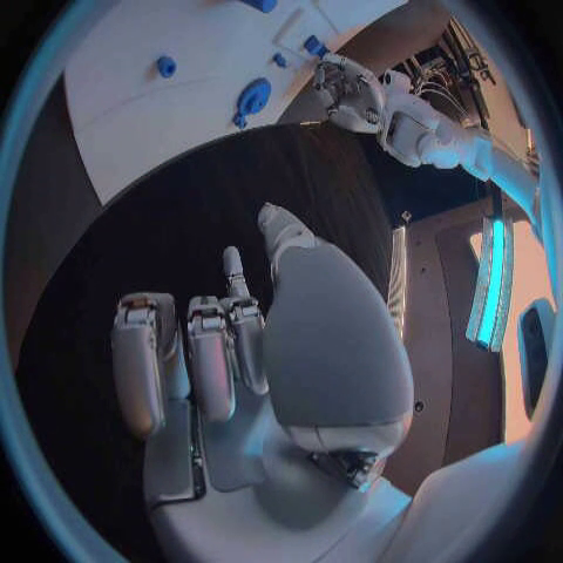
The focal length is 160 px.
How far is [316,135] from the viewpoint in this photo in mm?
1099

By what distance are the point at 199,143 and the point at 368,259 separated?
1.506 meters

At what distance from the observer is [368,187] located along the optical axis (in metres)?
1.727

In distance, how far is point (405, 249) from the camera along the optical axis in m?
1.862

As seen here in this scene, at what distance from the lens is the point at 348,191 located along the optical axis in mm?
1284

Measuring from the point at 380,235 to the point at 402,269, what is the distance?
1.603 ft

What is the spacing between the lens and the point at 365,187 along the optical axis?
63.99 inches

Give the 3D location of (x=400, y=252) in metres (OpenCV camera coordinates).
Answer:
(1.793, -0.322, 1.881)

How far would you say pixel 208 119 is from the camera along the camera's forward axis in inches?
6.65

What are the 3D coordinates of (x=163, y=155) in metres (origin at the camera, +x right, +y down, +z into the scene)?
(-0.157, -0.139, 0.159)

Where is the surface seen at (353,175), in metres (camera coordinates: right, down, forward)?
(0.825, -0.910, 1.453)

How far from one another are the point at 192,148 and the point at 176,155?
0.103ft

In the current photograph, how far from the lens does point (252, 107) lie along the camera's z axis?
18.7 cm

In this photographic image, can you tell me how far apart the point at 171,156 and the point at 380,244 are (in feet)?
6.624

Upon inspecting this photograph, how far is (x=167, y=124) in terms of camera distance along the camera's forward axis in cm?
12.2

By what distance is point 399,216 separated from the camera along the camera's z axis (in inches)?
87.31
